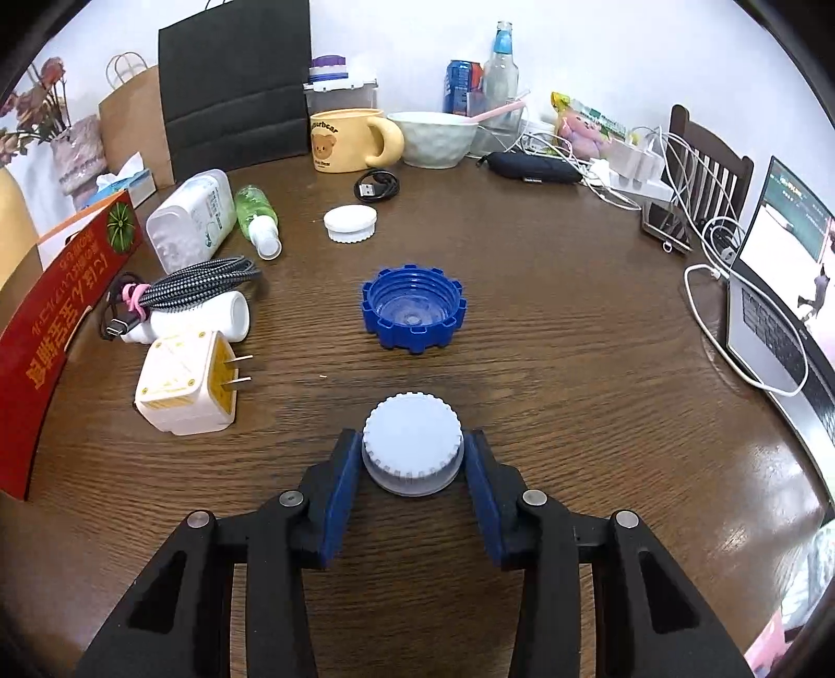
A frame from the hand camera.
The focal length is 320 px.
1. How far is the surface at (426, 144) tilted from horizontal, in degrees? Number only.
77
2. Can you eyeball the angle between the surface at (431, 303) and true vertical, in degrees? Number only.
84
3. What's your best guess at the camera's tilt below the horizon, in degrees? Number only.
48
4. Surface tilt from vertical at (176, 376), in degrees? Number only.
89
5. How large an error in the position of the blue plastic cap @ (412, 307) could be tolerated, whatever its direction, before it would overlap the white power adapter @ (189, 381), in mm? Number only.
57
